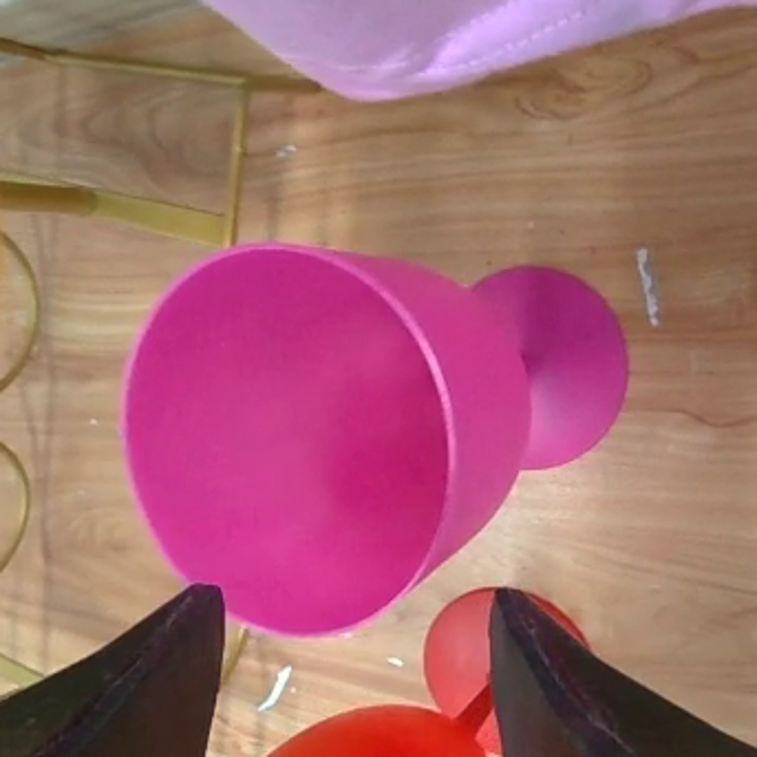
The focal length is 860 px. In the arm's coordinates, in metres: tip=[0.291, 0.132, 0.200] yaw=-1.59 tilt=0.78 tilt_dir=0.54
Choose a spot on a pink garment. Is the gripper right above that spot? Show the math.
Pink garment: at (376, 36)
Spot straight below the gripper: (432, 563)
Gap right in the image: about -0.001 m
Gap up in the image: about 0.094 m
Image right, in the arm's axes = (cos(yaw), sin(yaw)) = (cos(-1.59), sin(-1.59)) = (-0.019, -1.000)
Image up, in the arm's axes = (-sin(yaw), cos(yaw)) = (1.000, -0.019)
Move = gap right * image right + gap up * image up = -0.001 * (-0.019, -1.000) + 0.094 * (1.000, -0.019) = (0.094, -0.001) m
Goal = tip + move = (0.291, 0.132) + (0.094, -0.001) = (0.385, 0.131) m
Length of the move = sqrt(0.094^2 + (-0.001)^2) = 0.094 m
Lined up (within 0.02 m)? 0.094 >= 0.02, so no
